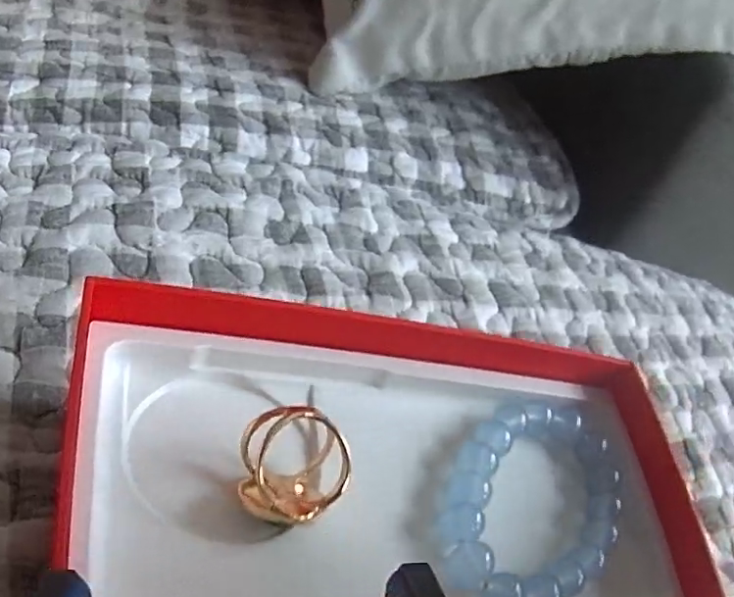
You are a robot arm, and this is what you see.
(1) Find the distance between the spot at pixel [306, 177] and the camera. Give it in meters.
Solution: 0.351 meters, roughly.
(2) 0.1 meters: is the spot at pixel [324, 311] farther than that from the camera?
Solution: yes
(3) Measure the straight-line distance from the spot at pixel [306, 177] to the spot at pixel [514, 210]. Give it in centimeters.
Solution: I'd say 15.4 centimeters.
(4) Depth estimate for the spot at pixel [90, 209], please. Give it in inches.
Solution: Around 10.8 inches.
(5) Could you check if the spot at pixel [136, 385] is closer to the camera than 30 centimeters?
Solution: yes
